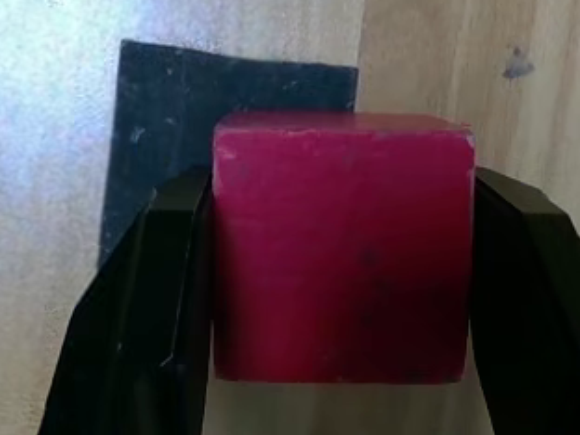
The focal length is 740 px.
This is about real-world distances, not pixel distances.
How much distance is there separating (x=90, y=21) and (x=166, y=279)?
0.245ft

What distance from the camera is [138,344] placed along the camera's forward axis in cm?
8.4

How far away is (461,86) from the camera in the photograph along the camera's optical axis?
0.156m

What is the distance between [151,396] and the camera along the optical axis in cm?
8.0

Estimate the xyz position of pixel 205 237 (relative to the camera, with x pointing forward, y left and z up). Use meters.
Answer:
(0.110, 0.013, -0.003)

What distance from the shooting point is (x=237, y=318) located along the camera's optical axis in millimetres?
117

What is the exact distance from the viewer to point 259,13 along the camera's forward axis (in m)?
0.148

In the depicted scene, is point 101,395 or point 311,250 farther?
point 311,250

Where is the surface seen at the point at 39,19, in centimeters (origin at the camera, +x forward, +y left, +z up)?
(14.4, 5.0, 4.0)

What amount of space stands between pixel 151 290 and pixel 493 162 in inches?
3.67

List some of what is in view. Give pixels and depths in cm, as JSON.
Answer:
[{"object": "red block", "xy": [339, 246], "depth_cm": 11.4}]

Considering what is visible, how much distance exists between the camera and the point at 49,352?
0.152m

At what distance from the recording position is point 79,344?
8.5 cm

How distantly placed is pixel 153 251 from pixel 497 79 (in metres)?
0.092

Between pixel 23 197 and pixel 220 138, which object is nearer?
pixel 220 138

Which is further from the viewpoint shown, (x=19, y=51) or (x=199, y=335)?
(x=19, y=51)

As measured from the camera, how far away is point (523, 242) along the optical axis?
0.102 m

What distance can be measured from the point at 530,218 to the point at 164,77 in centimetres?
7.9
